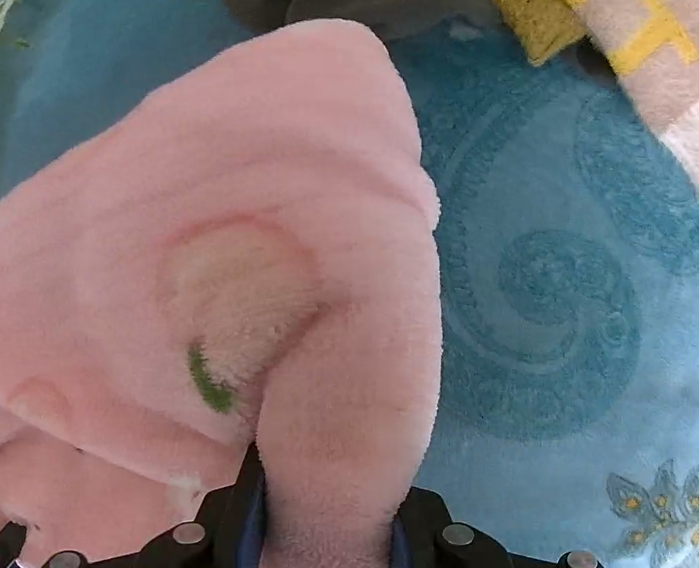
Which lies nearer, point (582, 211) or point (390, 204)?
point (390, 204)

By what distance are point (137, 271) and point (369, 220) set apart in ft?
0.272

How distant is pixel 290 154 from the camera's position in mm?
121

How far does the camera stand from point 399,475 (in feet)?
0.315

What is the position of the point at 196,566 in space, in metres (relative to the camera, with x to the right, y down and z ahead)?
(-0.029, 0.055, 0.064)

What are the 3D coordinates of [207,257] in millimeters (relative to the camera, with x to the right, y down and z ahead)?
(-44, -9, 125)

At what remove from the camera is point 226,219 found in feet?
0.408

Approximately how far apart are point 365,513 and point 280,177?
9.7 centimetres

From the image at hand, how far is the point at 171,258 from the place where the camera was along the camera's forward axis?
0.424 ft

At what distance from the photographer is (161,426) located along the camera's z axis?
0.451 feet

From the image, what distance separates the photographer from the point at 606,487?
0.168 meters

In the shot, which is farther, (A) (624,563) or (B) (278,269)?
(A) (624,563)

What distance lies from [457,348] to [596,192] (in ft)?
0.338

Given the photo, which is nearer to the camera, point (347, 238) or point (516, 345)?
point (347, 238)

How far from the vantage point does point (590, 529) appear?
0.552ft

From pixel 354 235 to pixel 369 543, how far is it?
8.2cm

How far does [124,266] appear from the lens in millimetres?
135
